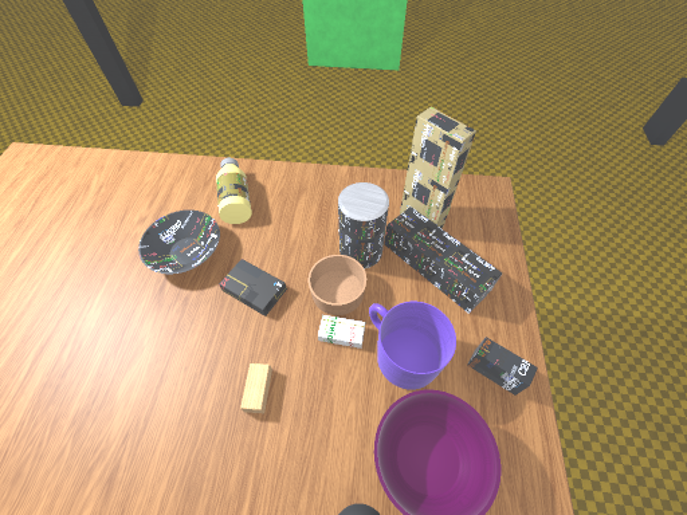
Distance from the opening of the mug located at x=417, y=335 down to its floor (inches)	2.9
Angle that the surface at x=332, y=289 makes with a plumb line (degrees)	90
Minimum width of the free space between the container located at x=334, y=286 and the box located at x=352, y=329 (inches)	0.3
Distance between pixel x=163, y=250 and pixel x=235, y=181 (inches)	6.1
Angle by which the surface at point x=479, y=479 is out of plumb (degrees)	29
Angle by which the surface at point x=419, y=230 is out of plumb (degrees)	90
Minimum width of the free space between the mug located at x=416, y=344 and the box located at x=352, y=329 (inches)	0.4
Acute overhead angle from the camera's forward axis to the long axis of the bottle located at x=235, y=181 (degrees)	13
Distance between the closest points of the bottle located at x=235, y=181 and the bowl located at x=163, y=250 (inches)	0.5
